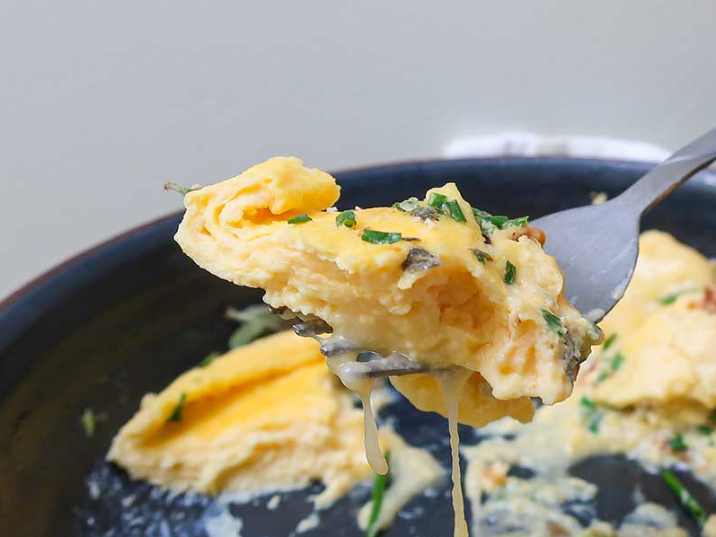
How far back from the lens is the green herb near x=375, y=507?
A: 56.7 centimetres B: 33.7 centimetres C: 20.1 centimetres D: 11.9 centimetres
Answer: B
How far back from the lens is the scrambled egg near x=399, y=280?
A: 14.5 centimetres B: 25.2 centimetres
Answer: B
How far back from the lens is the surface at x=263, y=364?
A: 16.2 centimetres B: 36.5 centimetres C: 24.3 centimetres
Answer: B
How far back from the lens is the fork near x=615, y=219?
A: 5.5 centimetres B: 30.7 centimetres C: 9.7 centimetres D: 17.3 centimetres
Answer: B
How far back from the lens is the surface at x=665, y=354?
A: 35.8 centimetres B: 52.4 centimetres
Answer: A
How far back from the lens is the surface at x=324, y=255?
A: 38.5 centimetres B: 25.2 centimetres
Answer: B
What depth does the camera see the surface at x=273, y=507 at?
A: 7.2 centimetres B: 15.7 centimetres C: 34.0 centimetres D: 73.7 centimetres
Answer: C
